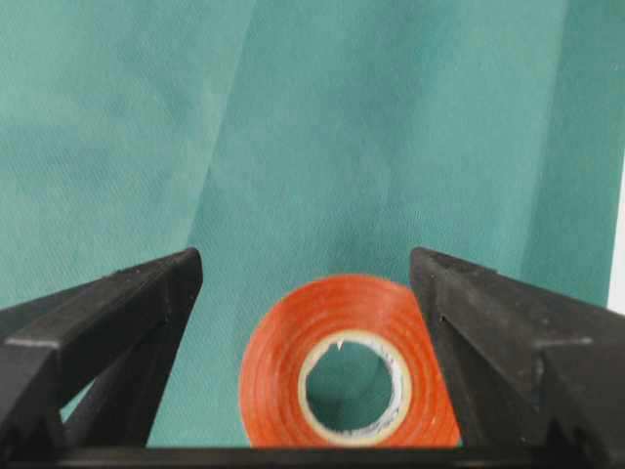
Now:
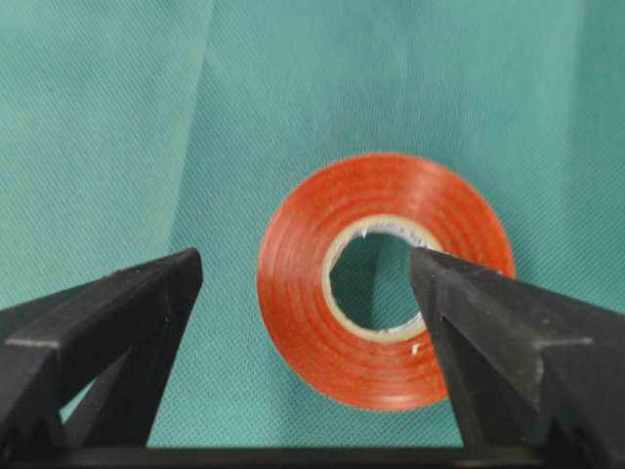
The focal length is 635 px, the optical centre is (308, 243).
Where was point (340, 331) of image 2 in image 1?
[310, 433]
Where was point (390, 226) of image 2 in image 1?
[363, 339]
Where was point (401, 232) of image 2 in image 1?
[373, 345]
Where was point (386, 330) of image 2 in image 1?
[350, 432]
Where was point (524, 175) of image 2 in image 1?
hidden
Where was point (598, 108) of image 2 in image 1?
[549, 248]
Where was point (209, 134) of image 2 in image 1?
[206, 237]
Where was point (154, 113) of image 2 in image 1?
[158, 214]
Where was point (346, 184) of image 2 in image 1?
[327, 299]
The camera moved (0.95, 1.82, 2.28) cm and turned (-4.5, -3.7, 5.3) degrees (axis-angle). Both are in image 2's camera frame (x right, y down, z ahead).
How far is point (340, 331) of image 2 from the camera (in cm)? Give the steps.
In image 1: (310, 433)
Lens distortion: small
Without the rotation = (310, 433) rotated by (4.5, 3.7, -5.3) degrees = (366, 378)
Disparity in y = 378 − 331 = 47 px
Pixels from centre = 378 − 243 = 135 px
Depth = (focal length × move down − pixels from centre × move ahead) ÷ disparity = (635 × 1.82 − 135 × 2.28) ÷ 47 = (1155.7 − 307.8) ÷ 47 = 847.9 ÷ 47 = 18.0 cm
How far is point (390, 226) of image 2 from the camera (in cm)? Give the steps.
In image 1: (363, 339)
Lens distortion: small
Without the rotation = (363, 339) rotated by (4.5, 3.7, -5.3) degrees = (410, 282)
Disparity in y = 282 − 226 = 56 px
Pixels from centre = 282 − 243 = 39 px
Depth = (focal length × move down − pixels from centre × move ahead) ÷ disparity = (635 × 1.82 − 39 × 2.28) ÷ 56 = (1155.7 − 88.92) ÷ 56 = 1066.78 ÷ 56 = 19.0 cm
